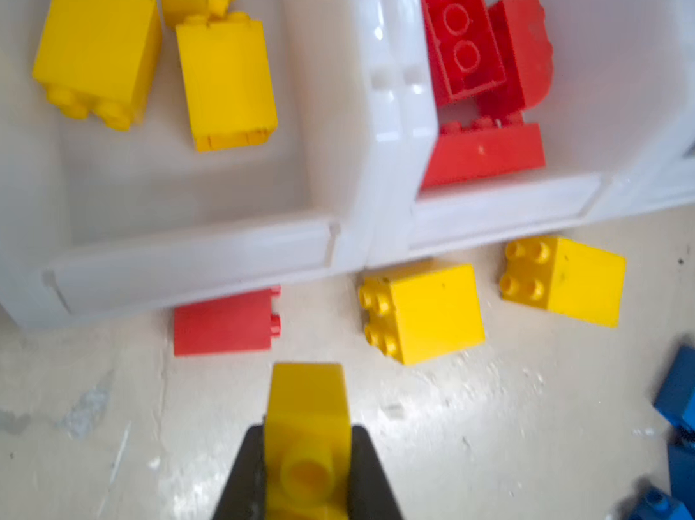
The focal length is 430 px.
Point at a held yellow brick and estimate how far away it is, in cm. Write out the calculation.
Location: (308, 434)
Edge pixels: (266, 476), (348, 476)
Size in pixels = 348 - 266 = 82 px
Real size ~ 1.5 cm
Depth = focal length * real size / size in pixels = 430 * 1.5 / 82 = 7.9 cm
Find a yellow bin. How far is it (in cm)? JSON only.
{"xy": [187, 262], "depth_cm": 14.0}
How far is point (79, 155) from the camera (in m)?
0.171
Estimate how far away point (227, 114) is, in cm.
15.4
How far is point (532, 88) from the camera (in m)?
0.186
